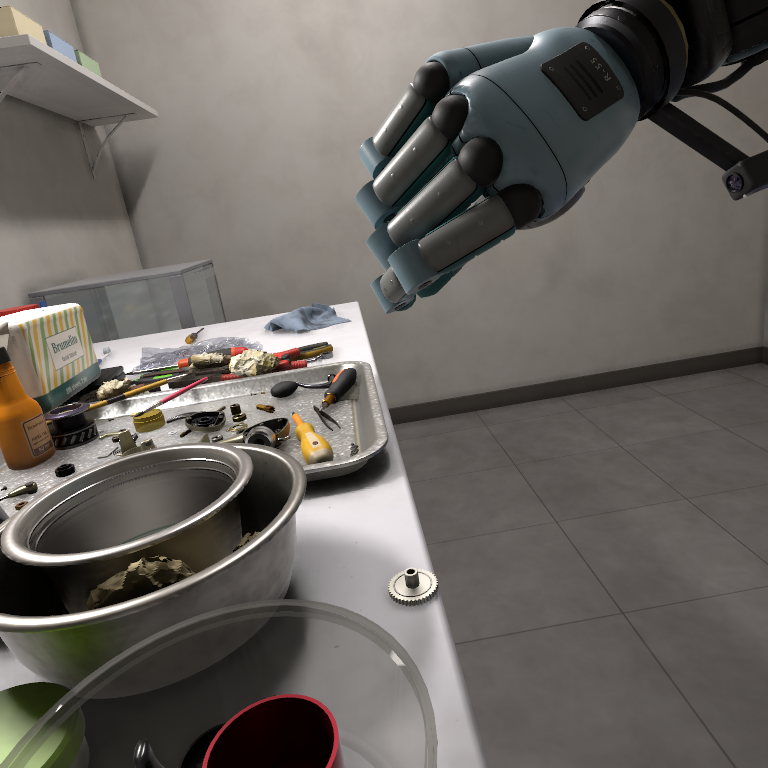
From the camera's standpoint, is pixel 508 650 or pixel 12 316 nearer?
pixel 12 316

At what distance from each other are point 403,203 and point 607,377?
2549 millimetres

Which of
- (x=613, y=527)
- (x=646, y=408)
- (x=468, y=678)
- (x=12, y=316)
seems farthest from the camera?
(x=646, y=408)

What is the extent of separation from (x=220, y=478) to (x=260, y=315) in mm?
2090

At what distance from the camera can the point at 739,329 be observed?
2.60 m

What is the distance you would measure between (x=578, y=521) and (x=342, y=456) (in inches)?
52.30

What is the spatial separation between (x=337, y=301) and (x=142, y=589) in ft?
7.19

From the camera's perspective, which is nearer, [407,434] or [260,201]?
[260,201]

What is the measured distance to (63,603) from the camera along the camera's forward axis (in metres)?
0.31

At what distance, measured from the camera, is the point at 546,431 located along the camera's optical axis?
226.8 centimetres

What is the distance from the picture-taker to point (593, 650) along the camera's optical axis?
1.18 meters

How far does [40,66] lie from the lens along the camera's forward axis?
131.9 cm

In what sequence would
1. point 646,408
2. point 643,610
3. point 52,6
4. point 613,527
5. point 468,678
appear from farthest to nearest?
1. point 646,408
2. point 52,6
3. point 613,527
4. point 643,610
5. point 468,678

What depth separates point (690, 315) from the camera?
2564 mm

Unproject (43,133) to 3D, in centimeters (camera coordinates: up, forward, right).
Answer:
(74.9, 166.3, -101.8)

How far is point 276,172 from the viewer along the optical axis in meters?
2.24

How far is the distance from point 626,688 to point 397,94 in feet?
6.89

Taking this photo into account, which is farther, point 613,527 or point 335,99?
point 335,99

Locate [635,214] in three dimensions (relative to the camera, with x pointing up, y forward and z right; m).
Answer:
(0.734, 2.409, 1.089)

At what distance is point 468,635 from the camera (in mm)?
1276

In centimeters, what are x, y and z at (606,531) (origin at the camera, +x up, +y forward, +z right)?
(-41.7, 157.3, 62.9)

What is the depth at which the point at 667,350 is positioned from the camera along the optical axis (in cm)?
260.4

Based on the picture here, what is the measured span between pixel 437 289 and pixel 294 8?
7.336ft
